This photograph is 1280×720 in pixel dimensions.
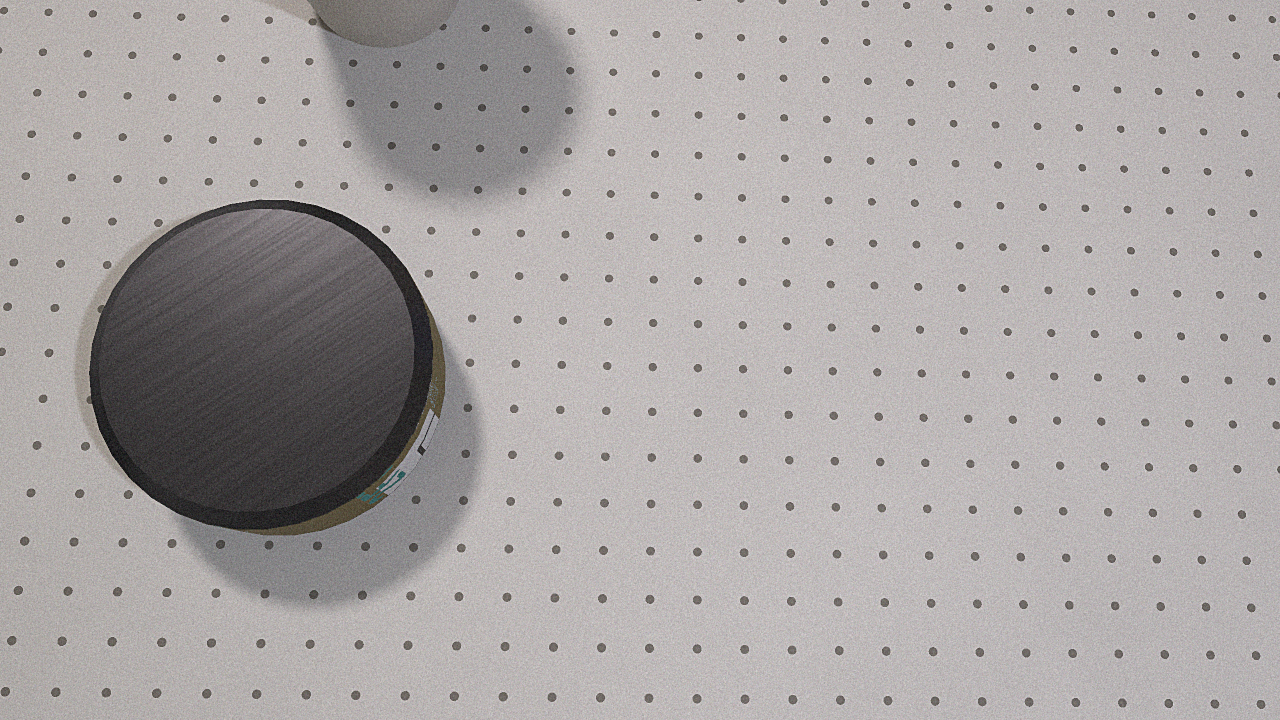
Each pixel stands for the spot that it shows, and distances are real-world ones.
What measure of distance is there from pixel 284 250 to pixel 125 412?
0.055 meters

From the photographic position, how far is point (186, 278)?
0.279 metres

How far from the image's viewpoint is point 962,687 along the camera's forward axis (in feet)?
0.990

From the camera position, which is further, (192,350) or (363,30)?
(363,30)

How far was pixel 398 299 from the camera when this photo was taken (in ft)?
0.922

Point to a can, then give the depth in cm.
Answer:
[267,369], 27.6 cm

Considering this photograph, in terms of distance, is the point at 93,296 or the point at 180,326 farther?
the point at 93,296

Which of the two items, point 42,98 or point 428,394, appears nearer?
point 428,394

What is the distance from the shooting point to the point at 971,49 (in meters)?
0.342

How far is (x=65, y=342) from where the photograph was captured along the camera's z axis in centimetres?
31.0

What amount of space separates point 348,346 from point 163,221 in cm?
8.4

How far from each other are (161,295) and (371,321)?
0.173ft

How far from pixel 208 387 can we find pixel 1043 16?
0.878 ft

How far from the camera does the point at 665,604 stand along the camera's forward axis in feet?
0.992

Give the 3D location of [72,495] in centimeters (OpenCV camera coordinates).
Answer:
(-15.3, 3.7, 30.1)

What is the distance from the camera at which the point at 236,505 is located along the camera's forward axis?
0.880ft

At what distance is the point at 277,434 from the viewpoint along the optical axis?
10.72 inches

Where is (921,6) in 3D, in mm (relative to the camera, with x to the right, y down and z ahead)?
(87, -109, 345)
